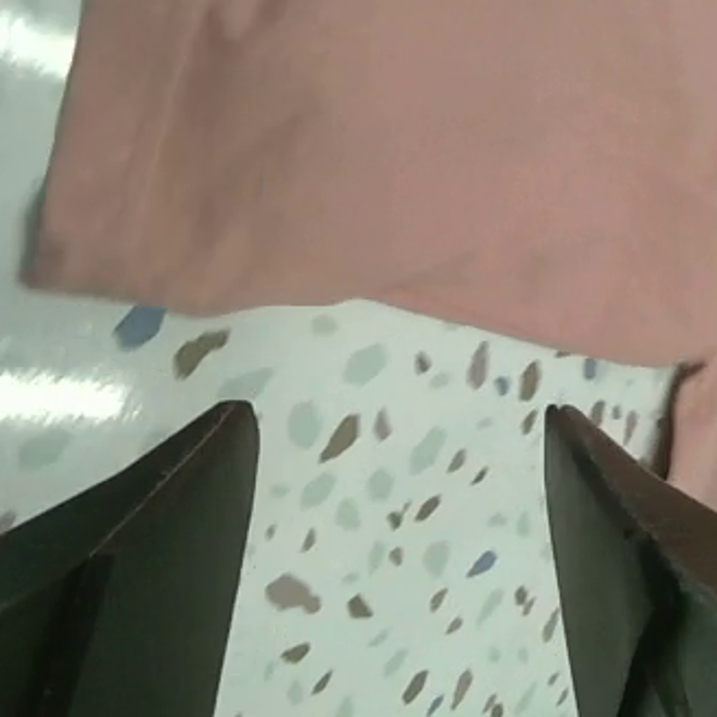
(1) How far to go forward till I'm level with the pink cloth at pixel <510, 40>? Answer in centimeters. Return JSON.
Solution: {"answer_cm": 20.0}
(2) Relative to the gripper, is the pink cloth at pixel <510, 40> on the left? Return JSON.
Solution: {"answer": false}
